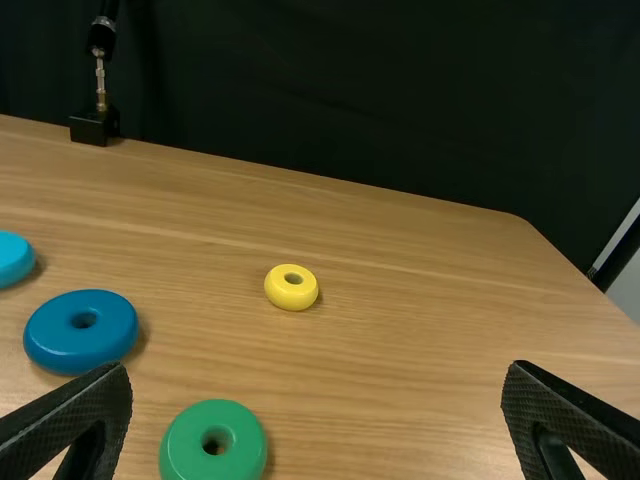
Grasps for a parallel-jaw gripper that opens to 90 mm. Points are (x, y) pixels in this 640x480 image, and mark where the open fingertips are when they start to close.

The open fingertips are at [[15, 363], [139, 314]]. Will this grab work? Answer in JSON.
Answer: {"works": true}

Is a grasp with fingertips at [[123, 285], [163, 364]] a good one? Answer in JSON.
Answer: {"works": false, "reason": "slips"}

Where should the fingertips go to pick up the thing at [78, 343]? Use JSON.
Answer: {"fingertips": [[4, 352], [152, 324]]}

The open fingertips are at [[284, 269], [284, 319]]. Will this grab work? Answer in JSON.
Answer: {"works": true}

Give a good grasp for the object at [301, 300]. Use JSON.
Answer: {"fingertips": [[252, 283], [326, 302]]}

